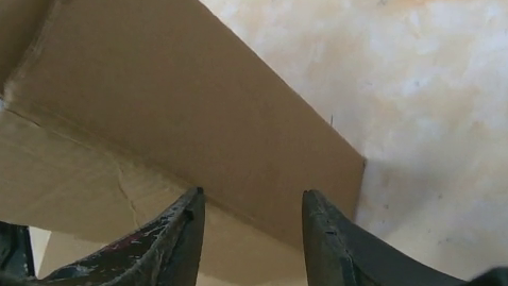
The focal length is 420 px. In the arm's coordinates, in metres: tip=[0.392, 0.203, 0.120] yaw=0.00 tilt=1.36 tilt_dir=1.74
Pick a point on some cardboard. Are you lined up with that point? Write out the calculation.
Cardboard: pixel (137, 100)
Where the gripper would land, going straight down: (372, 248)
Offset right in the image ≈ -0.007 m
Offset up in the image ≈ 0.023 m
Image right, in the arm's axes = (cos(yaw), sin(yaw)) = (cos(0.00), sin(0.00)) = (1.000, 0.000)
Image up, in the arm's axes = (-sin(yaw), cos(yaw)) = (0.000, 1.000)
Move = offset right × image right + offset up × image up = -0.007 × (1.000, 0.000) + 0.023 × (0.000, 1.000) = (-0.007, 0.023) m
Goal = tip + move = (0.392, 0.203) + (-0.007, 0.023) = (0.385, 0.226) m
Length of the move = √((-0.007)² + 0.023²) = 0.024 m
Lined up (within 0.02 m)? 0.024 ≥ 0.02, so no
